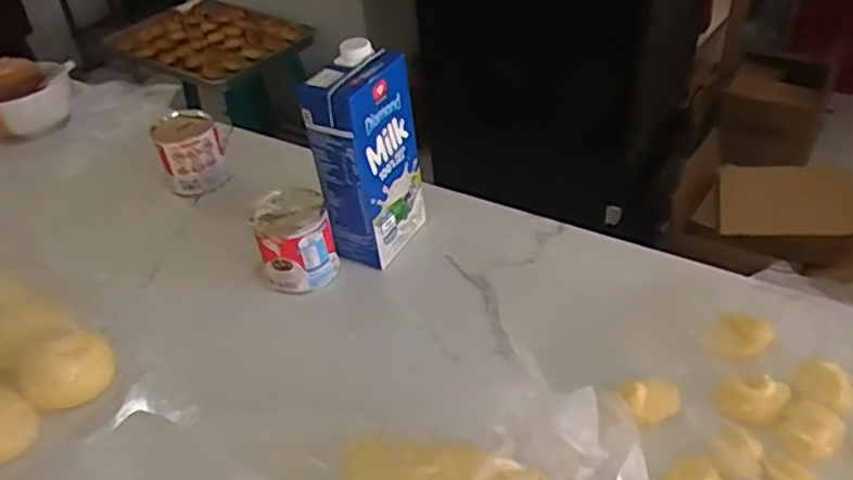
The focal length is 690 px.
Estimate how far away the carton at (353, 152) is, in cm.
64.6
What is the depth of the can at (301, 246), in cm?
68.7
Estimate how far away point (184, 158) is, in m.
0.751
